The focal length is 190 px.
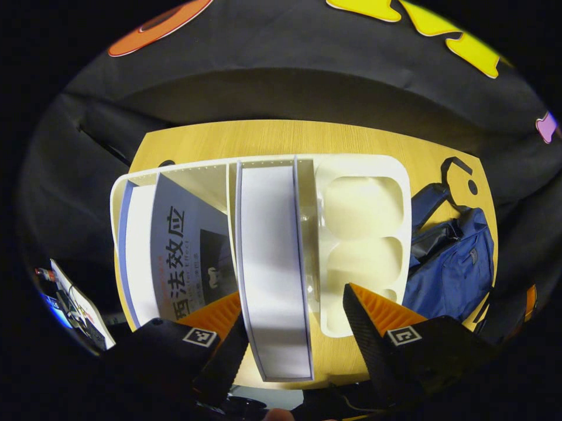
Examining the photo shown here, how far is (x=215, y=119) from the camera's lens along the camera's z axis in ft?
1.268

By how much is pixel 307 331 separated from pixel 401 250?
130 mm

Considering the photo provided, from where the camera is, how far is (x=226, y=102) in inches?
12.74

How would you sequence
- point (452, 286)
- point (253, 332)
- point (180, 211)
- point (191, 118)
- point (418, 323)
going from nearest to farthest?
point (418, 323)
point (253, 332)
point (180, 211)
point (452, 286)
point (191, 118)

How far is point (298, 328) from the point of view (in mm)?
86

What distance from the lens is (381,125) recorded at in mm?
359

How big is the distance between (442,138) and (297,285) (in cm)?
56.5

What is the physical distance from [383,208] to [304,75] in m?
0.288

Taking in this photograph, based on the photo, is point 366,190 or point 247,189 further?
point 366,190

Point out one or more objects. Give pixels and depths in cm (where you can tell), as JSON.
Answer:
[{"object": "white bookshelf", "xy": [307, 186]}, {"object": "upright book", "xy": [273, 257], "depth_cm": 9.4}]

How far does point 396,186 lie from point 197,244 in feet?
0.634

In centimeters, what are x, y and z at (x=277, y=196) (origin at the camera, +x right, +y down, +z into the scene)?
(-0.2, -0.9, 10.1)

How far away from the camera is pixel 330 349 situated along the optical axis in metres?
0.256

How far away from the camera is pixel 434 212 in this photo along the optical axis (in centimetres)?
30.1

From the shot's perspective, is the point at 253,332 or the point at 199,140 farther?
the point at 199,140

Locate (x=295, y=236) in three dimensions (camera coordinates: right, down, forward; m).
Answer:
(0.008, 0.016, 0.097)

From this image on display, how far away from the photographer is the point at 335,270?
6.28 inches

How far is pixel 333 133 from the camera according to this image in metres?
0.377
